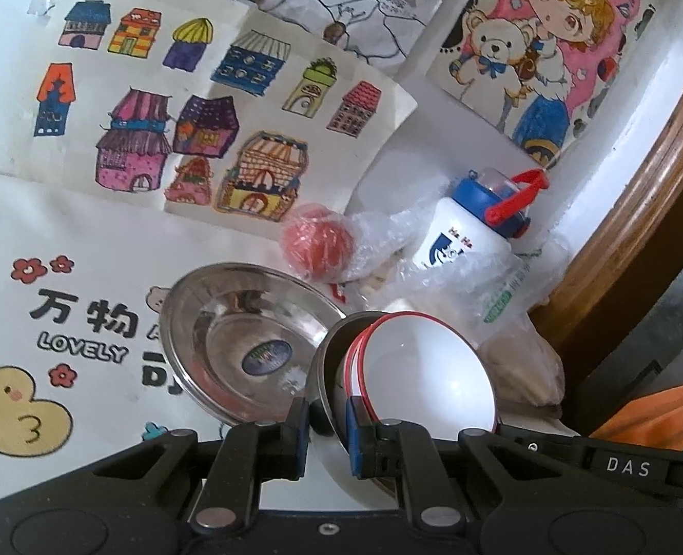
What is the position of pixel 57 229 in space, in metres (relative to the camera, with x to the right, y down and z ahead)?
(-0.262, -0.052, 0.282)

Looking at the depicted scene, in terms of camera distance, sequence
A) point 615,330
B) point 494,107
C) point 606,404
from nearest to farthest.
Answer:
point 494,107
point 615,330
point 606,404

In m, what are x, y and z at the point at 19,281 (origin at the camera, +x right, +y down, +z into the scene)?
(-0.251, -0.004, 0.221)

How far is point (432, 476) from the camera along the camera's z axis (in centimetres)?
7.0

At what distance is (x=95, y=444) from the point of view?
0.173 m

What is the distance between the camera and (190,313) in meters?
0.262

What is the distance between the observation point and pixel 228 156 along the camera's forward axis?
375mm

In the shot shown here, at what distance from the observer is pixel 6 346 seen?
7.07 inches

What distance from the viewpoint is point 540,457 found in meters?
0.077

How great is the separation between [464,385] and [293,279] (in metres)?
0.191

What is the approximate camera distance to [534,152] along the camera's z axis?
0.467m

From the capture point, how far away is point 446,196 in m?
0.449

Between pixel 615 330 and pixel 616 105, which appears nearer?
pixel 616 105

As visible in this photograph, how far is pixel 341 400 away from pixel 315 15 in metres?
0.340

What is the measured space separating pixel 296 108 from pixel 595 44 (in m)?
0.422

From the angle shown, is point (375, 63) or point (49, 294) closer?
point (49, 294)

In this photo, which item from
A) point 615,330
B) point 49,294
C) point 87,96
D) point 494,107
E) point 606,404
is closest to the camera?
point 49,294

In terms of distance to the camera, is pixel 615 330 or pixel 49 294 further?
pixel 615 330

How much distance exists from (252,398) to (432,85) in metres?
0.362

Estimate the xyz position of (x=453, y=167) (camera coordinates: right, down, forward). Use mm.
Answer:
(141, -139, 454)

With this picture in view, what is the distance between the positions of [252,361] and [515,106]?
0.427m

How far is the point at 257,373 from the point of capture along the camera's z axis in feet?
0.892

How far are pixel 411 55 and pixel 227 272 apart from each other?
0.951ft
